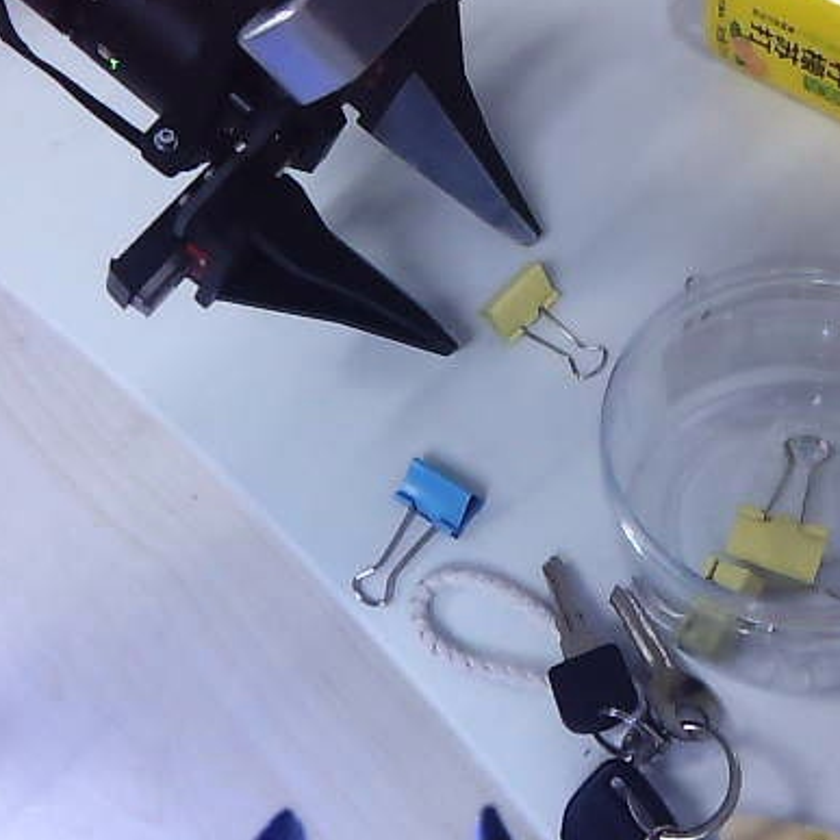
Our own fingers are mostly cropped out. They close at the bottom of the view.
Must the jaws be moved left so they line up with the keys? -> no
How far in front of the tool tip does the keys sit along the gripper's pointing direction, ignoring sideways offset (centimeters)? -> approximately 12.7 centimeters
